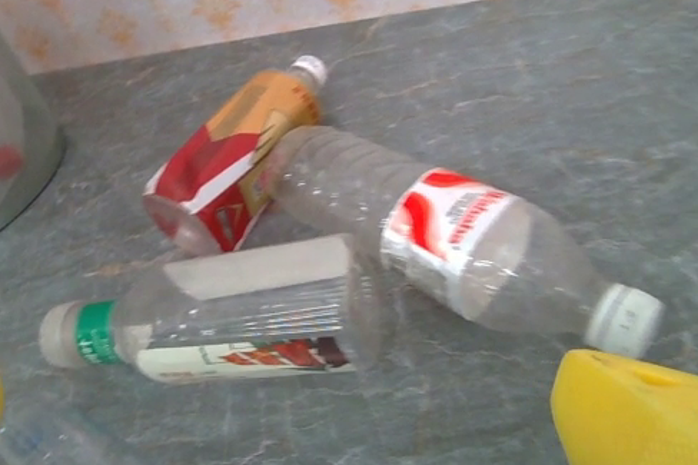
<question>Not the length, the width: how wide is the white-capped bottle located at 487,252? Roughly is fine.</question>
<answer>6 cm or so.</answer>
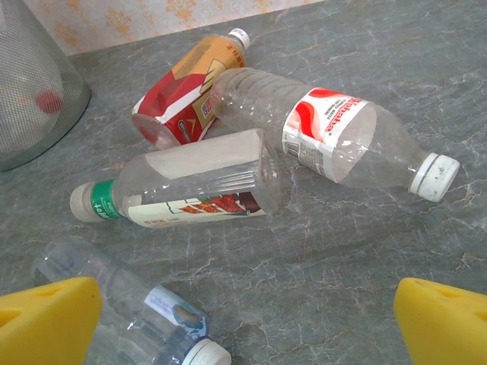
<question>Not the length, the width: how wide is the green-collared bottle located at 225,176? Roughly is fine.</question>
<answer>6 cm or so.</answer>
